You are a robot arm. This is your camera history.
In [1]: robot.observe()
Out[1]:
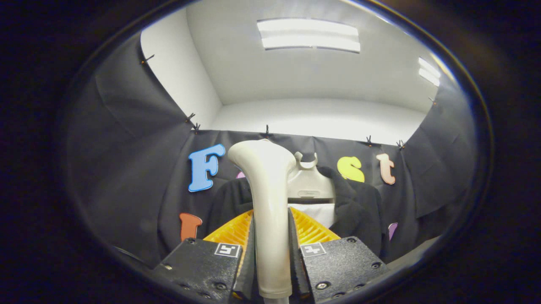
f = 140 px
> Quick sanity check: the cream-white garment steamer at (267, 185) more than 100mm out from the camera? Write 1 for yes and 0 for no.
1
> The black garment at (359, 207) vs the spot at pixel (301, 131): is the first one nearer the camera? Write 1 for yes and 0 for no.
1
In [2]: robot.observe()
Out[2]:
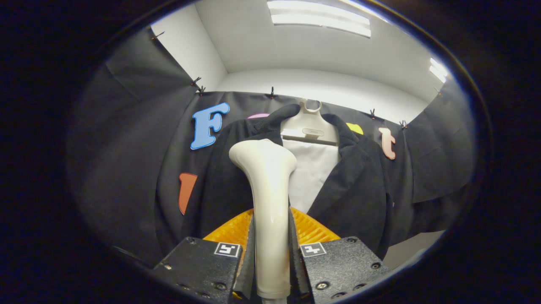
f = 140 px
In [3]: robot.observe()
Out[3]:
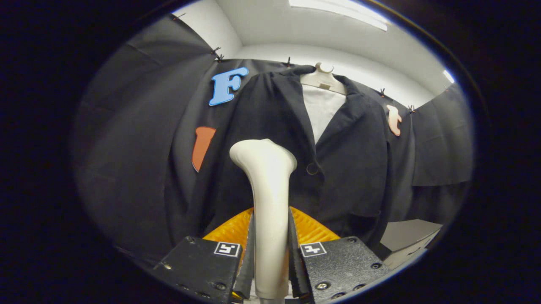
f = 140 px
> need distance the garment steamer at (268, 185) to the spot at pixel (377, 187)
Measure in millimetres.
243mm
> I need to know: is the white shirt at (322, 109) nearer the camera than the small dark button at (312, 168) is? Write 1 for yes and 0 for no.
0
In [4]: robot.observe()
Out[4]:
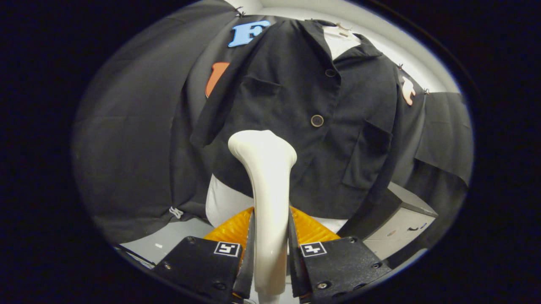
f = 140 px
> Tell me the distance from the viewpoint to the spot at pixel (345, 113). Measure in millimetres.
226mm
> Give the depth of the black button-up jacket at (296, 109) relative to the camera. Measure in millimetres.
231mm
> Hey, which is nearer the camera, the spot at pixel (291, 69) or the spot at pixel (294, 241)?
The spot at pixel (294, 241)
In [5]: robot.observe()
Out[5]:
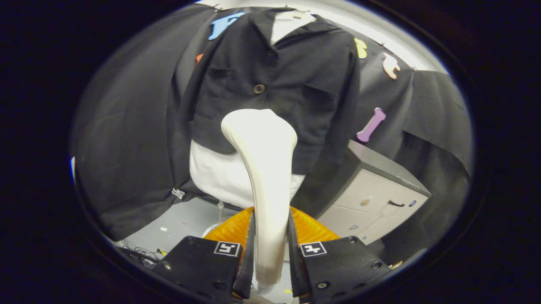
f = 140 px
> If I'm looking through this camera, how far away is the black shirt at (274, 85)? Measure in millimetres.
270mm
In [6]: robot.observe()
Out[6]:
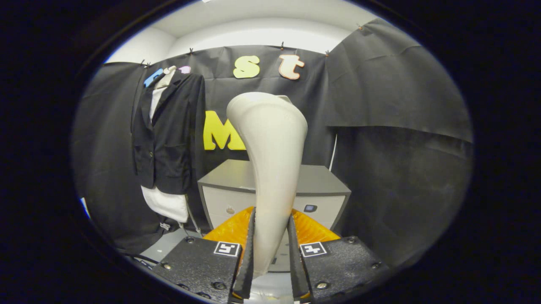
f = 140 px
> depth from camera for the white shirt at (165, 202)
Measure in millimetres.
437mm
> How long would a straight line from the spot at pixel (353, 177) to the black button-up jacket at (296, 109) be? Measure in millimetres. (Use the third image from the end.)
190mm
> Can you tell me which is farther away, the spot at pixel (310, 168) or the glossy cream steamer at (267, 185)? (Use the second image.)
The spot at pixel (310, 168)
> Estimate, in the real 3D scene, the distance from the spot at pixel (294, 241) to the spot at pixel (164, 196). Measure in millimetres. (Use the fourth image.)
1176mm
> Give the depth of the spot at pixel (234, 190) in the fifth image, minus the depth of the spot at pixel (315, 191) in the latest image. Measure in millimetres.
-78mm
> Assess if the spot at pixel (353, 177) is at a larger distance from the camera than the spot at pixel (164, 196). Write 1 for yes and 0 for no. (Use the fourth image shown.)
0
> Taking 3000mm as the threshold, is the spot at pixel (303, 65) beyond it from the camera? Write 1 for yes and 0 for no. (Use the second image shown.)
0
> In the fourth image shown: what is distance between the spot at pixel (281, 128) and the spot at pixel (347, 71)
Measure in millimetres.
225mm
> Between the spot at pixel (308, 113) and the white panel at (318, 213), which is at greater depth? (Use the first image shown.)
The spot at pixel (308, 113)
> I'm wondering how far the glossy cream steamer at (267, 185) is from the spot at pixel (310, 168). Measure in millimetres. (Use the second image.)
121mm
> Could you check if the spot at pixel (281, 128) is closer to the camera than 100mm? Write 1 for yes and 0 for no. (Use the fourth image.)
0
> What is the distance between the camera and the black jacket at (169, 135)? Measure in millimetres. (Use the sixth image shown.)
433mm
